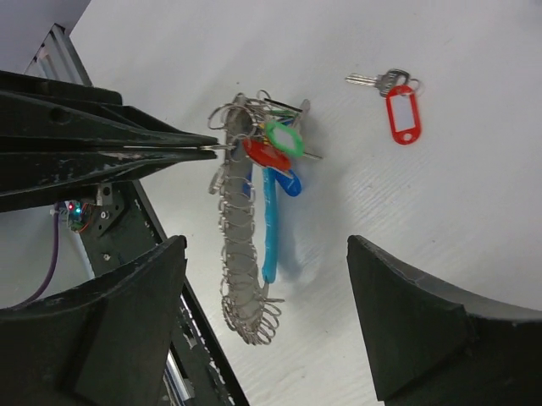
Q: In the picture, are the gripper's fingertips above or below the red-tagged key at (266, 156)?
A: Below
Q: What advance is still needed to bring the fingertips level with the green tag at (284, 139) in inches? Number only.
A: 3.5
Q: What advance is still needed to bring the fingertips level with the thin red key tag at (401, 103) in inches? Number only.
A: 5.7
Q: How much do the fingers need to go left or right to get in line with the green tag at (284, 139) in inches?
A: 0.5 to the right
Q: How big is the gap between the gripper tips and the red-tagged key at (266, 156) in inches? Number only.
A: 3.2
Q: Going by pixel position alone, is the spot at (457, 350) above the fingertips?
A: No
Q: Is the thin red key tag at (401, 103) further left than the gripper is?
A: No
